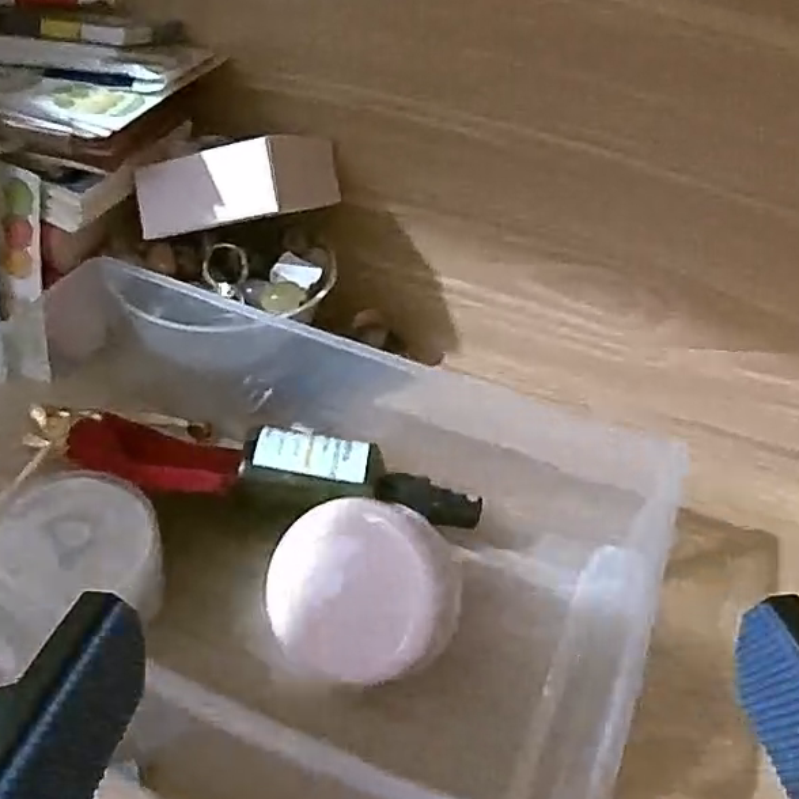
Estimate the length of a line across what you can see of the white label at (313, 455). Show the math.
Physical size ≈ 4.3 cm
Opposite edges: (254, 445), (365, 464)
Apparent size = √((365 - 254)² + (464 - 445)²) = 113 px
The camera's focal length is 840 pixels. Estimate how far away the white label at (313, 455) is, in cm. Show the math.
Distance from the camera = focal length × physical size / apparent size = 840 × 4.3 / 113 = 32.0 cm
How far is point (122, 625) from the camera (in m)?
0.100
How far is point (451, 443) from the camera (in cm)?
32.8
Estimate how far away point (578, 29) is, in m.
0.340
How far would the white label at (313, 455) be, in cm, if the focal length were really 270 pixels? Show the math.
Distance from the camera = focal length × physical size / apparent size = 270 × 4.3 / 113 = 10.3 cm
